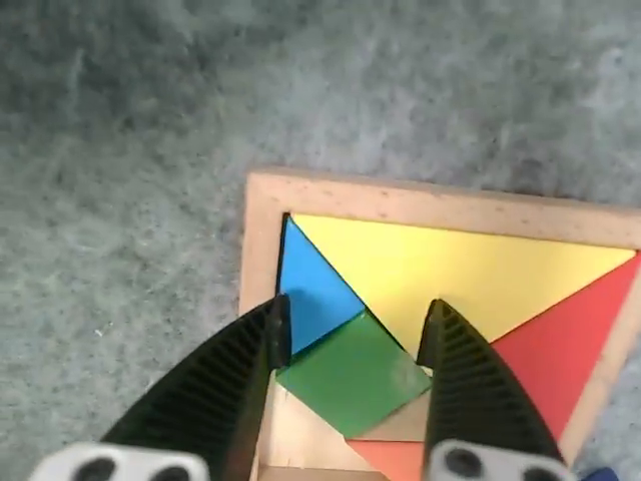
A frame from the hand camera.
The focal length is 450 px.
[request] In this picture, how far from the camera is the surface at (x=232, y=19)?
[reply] That's 0.110m.
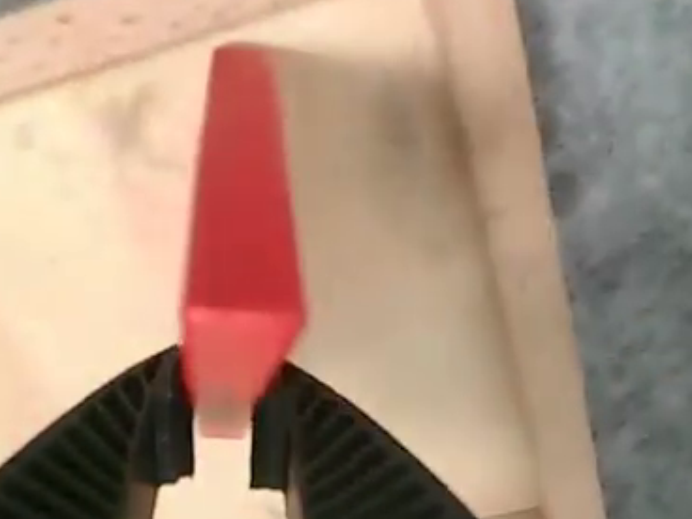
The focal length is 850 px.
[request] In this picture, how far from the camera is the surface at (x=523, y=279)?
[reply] That's 0.135m.
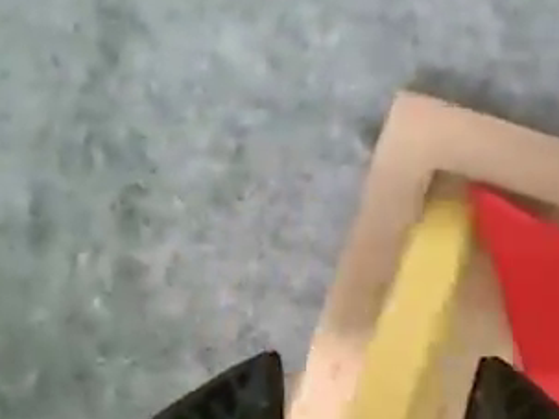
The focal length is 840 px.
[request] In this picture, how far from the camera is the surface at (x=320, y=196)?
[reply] That's 0.148m.
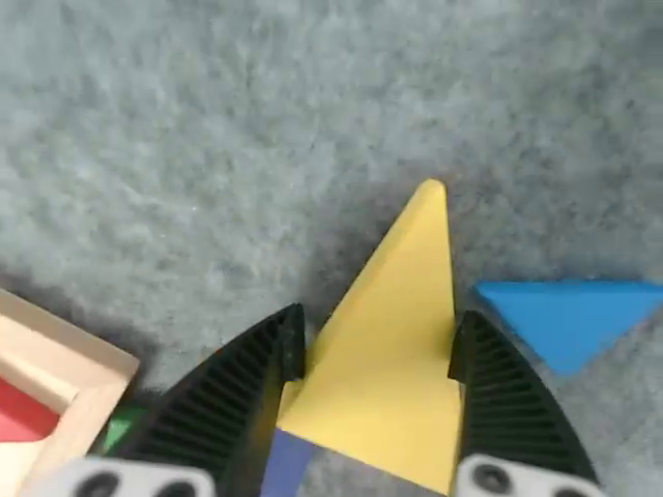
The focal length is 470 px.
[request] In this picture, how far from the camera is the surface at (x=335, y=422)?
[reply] That's 0.123m.
